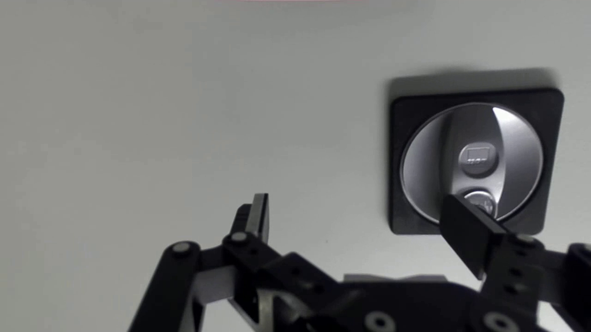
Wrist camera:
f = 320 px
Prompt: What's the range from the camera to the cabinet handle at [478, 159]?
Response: 16.5 centimeters.

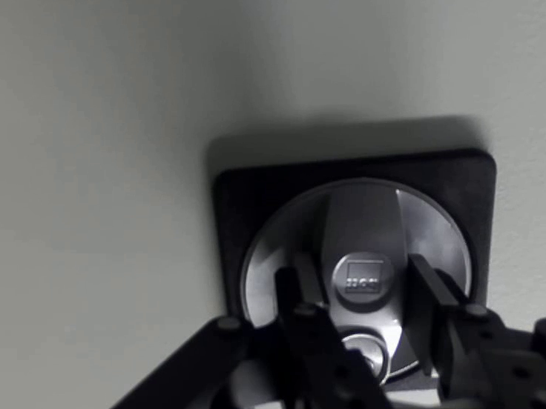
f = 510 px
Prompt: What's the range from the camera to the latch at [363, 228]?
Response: 15.1 centimeters.

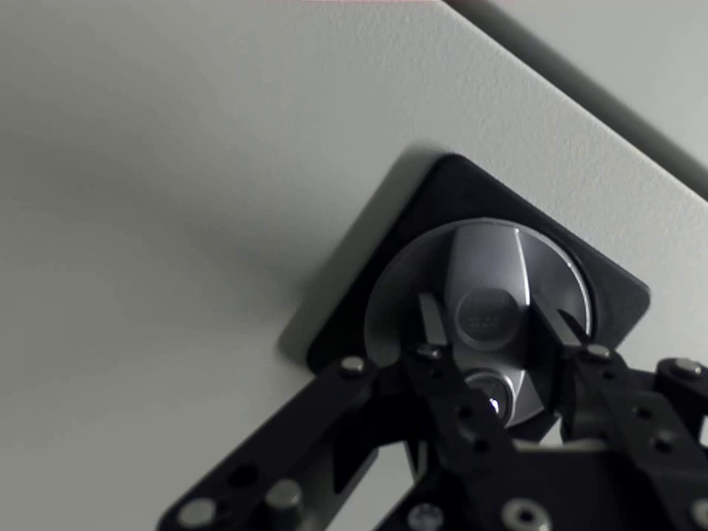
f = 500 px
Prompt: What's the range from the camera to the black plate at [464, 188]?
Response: 14.7 centimeters.

